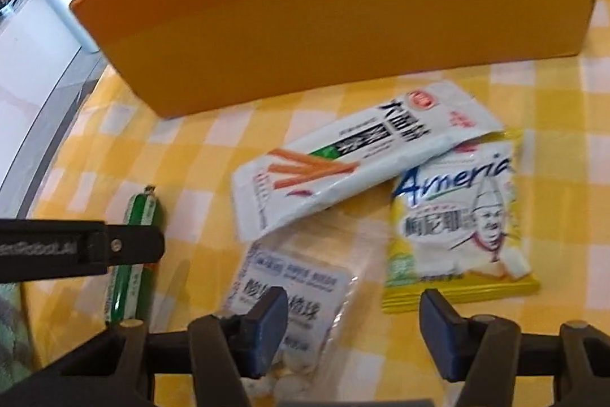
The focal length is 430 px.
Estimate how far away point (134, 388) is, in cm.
6.1
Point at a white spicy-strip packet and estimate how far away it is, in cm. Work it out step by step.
Location: (359, 151)
Endpoints: (234, 208), (475, 99)
Size in the image = sqrt((475 - 234)^2 + (208 - 99)^2) = 265 px
Actual size: about 13.5 cm
Depth = focal length * actual size / size in the image = 430 * 13.5 / 265 = 21.9 cm
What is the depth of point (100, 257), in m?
0.139
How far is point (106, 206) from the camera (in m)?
0.252
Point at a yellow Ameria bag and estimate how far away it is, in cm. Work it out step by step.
Location: (453, 217)
Endpoints: (391, 228), (517, 213)
Size in the image = sqrt((517 - 391)^2 + (228 - 213)^2) = 127 px
Actual size: about 5.7 cm
Depth = focal length * actual size / size in the image = 430 * 5.7 / 127 = 19.3 cm
